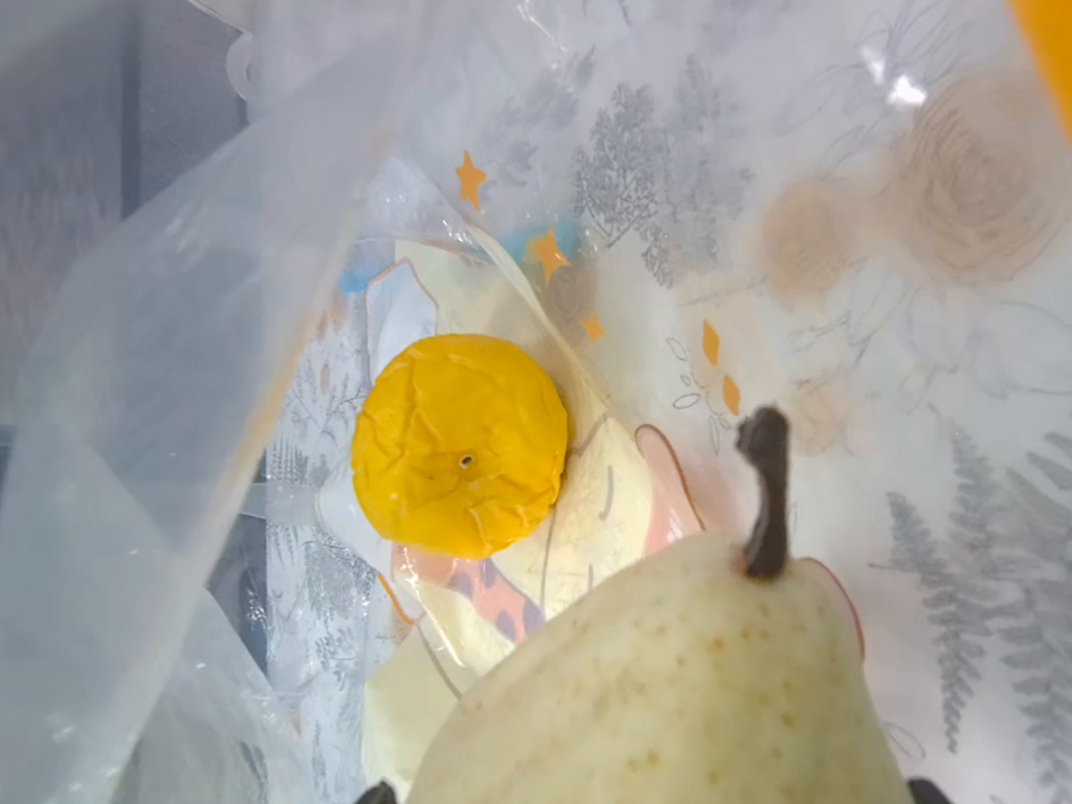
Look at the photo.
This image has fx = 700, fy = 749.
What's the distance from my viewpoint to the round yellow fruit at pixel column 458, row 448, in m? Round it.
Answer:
0.23m
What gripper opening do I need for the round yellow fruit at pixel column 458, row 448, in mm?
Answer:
72mm
